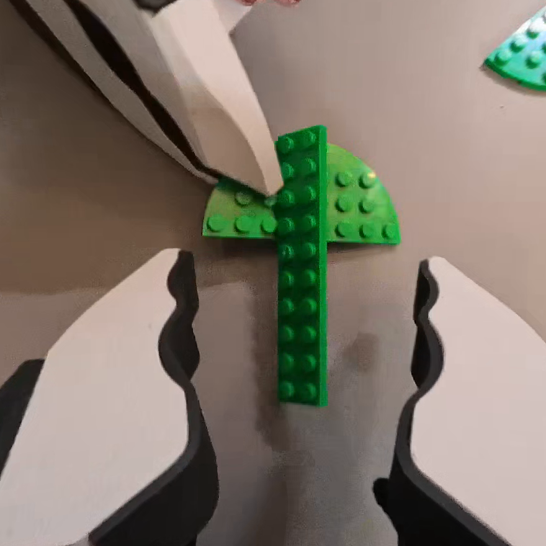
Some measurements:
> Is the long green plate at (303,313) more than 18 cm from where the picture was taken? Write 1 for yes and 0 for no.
0
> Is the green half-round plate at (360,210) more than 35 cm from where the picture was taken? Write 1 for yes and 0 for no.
0
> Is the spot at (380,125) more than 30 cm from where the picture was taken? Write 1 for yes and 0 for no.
0
